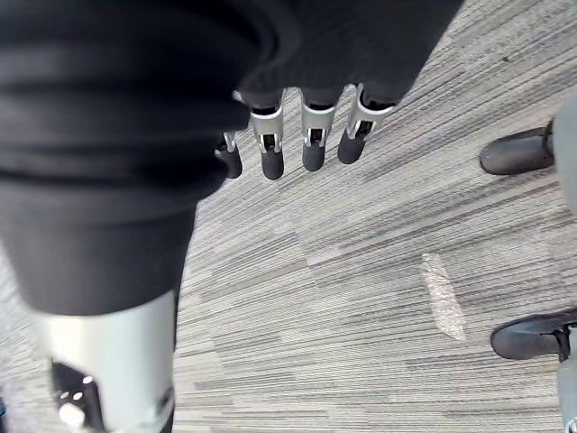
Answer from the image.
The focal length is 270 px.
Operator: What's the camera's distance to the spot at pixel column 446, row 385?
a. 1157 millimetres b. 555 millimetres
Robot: b.
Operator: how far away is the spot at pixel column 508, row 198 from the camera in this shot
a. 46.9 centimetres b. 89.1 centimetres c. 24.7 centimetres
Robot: a.
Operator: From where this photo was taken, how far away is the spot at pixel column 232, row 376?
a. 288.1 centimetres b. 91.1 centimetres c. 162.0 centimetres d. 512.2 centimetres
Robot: b.
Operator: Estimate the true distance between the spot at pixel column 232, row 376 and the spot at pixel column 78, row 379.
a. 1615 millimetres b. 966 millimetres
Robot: b.
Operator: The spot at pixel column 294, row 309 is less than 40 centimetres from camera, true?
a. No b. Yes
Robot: a.
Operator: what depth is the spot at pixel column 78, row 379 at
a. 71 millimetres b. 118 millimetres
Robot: a.
